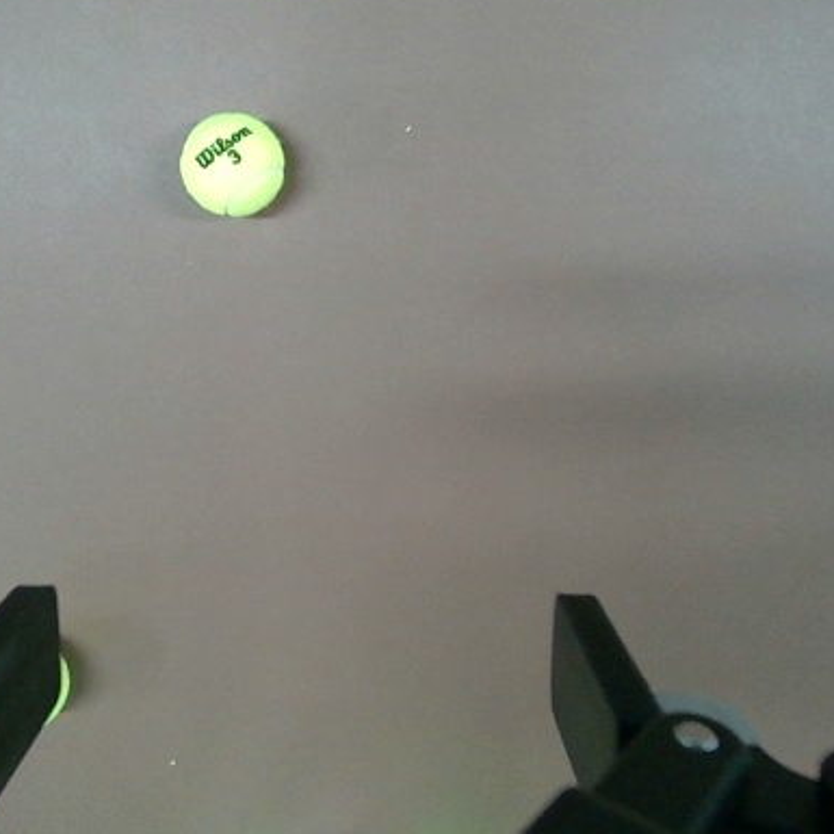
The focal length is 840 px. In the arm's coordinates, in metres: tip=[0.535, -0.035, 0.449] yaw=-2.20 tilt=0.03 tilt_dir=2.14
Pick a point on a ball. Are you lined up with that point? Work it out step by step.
Ball: at (230, 161)
Spot straight below the gripper: (354, 335)
Error right in the picture ≈ -0.074 m
Error up in the picture ≈ 0.123 m
Picture right, in the arm's axes = (cos(yaw), sin(yaw)) = (cos(-2.20), sin(-2.20)) = (-0.589, -0.808)
Picture up, in the arm's axes = (-sin(yaw), cos(yaw)) = (0.808, -0.589)
Move = error right * picture right + error up * picture up = -0.074 * (-0.589, -0.808) + 0.123 * (0.808, -0.589) = (0.143, -0.013) m
New position = tip + move = (0.535, -0.035) + (0.143, -0.013) = (0.678, -0.048) m
Length of the move = sqrt(0.143^2 + (-0.013)^2) = 0.144 m
Lined up (within 0.02 m)? 0.144 >= 0.02, so no
